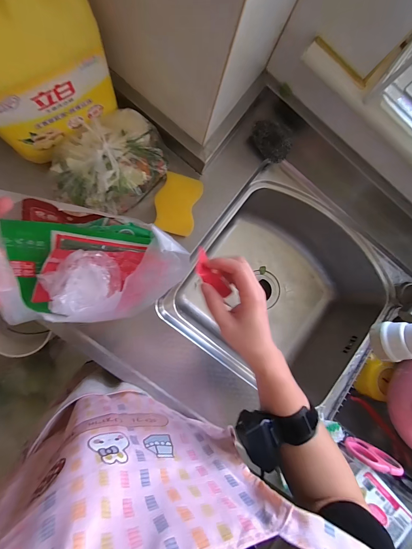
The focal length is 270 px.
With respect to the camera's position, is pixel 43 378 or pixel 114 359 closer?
pixel 114 359

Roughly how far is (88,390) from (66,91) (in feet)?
1.45

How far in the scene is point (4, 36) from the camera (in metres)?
0.27

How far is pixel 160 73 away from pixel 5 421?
1.28 meters

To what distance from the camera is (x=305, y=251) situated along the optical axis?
715mm

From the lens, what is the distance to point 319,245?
0.66 m

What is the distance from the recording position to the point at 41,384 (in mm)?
1097

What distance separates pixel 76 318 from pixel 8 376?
98.0cm

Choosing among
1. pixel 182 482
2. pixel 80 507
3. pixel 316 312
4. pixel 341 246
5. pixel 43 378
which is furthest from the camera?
pixel 43 378

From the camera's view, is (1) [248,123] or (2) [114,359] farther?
(1) [248,123]

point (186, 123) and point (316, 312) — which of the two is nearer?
point (186, 123)

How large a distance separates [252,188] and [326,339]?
0.41 metres

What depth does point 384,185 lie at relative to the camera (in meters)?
0.51

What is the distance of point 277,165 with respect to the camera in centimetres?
54.0

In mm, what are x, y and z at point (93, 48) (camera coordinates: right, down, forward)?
(-134, -270, 319)

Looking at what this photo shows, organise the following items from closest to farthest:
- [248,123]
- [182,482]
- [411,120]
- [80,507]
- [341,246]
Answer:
[80,507] < [182,482] < [411,120] < [248,123] < [341,246]

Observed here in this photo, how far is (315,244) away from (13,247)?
0.62m

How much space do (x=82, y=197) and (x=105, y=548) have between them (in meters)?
0.41

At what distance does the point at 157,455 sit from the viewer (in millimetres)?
296

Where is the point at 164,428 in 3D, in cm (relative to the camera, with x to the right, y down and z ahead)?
(-5.4, 20.1, 34.7)

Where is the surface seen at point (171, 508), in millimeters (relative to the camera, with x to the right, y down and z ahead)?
(-30, 205, 233)

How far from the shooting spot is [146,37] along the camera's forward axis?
0.39m

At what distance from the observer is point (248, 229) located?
0.70m
